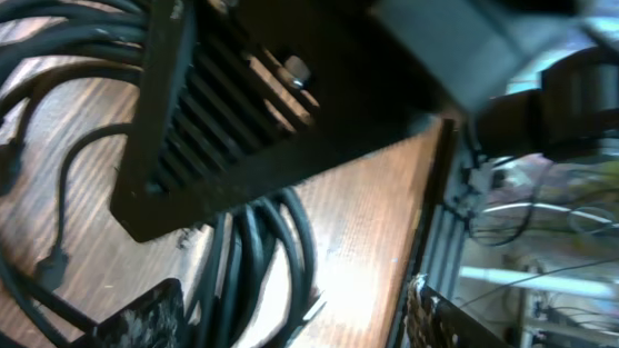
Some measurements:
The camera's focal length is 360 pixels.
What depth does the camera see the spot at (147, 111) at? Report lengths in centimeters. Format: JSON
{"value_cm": 8.2}

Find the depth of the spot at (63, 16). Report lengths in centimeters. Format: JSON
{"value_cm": 18.9}

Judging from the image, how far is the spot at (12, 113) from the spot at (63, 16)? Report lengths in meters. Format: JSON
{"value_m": 0.059}

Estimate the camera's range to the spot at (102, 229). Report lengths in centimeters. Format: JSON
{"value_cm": 20.2}

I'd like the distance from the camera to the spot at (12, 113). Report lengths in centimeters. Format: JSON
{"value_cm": 18.1}

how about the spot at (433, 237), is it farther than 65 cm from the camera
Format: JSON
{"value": false}

